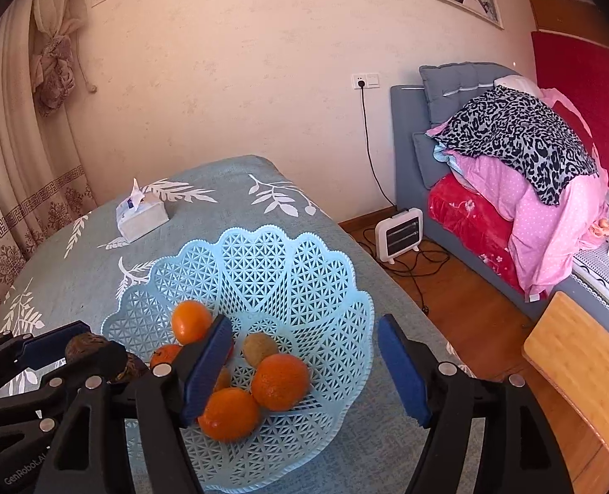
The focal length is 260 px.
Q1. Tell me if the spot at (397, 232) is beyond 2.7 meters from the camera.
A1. No.

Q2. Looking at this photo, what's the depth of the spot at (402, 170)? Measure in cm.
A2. About 143.2 centimeters.

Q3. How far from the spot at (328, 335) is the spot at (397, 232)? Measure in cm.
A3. About 121.1 centimeters.

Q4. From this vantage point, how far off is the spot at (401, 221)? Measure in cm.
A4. About 126.1 centimeters.

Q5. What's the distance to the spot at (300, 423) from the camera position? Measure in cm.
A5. About 12.4 centimeters.

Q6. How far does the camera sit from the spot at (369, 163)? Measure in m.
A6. About 1.447 meters.

